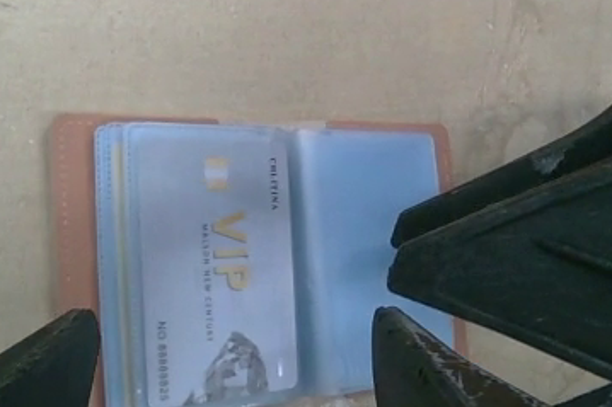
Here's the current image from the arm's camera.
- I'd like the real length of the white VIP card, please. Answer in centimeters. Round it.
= 9
